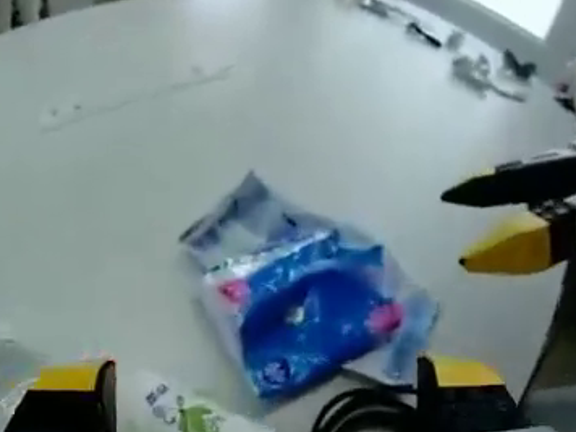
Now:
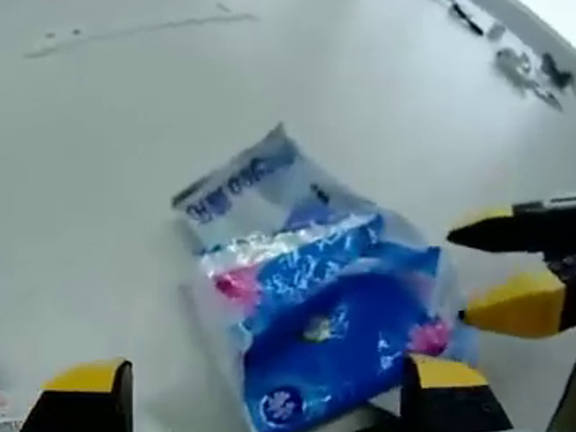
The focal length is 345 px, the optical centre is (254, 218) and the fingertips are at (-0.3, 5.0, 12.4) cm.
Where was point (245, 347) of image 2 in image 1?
[241, 329]
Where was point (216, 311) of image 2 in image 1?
[220, 312]
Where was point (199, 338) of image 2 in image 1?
[211, 333]
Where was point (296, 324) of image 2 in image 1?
[278, 312]
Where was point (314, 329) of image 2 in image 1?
[292, 315]
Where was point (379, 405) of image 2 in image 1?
[353, 368]
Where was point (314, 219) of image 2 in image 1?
[286, 239]
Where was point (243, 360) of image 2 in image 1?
[241, 342]
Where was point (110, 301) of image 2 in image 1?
[140, 314]
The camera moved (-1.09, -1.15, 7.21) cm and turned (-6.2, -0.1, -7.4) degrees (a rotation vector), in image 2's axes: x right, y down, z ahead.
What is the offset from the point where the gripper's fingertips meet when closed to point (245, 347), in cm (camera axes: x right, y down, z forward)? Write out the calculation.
In image 1: (241, 329)
Lens distortion: small
Corrected for the turn = (241, 329) rotated by (6.2, 0.1, 7.4) degrees = (231, 287)
Disparity in y = 287 − 347 = -60 px
Pixels from centre = 287 − 218 = 69 px
Depth = (focal length × move down − pixels from centre × move ahead) ÷ disparity = (345 × (-1.15) − 69 × 7.21) ÷ (-60) = (-396.75 − 497.49) ÷ (-60) = -894.24 ÷ (-60) = 14.9 cm
Right of the camera ≈ -0.4 cm
Down from the camera ≈ 5.8 cm
Offset = (right, down, depth) − fingertips = (-0.4, 5.8, 14.9) − (-0.3, 5.0, 12.4) = (-0.1, 0.8, 2.5) cm
Is that point where the fingertips would close? no
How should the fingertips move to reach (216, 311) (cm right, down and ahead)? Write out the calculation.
In image 1: (220, 312)
Lens distortion: small
Corrected for the turn = (220, 312) rotated by (6.2, 0.1, 7.4) degrees = (212, 268)
Disparity in y = 268 − 311 = -43 px
Pixels from centre = 268 − 218 = 50 px
Depth = (focal length × move down − pixels from centre × move ahead) ÷ disparity = (345 × (-1.15) − 50 × 7.21) ÷ (-43) = (-396.75 − 360.5) ÷ (-43) = -757.25 ÷ (-43) = 17.6 cm
Right of the camera ≈ -2.0 cm
Down from the camera ≈ 4.9 cm
Offset = (right, down, depth) − fingertips = (-2.0, 4.9, 17.6) − (-0.3, 5.0, 12.4) = (-1.7, -0.1, 5.2) cm
Is that point where the fingertips would close? no
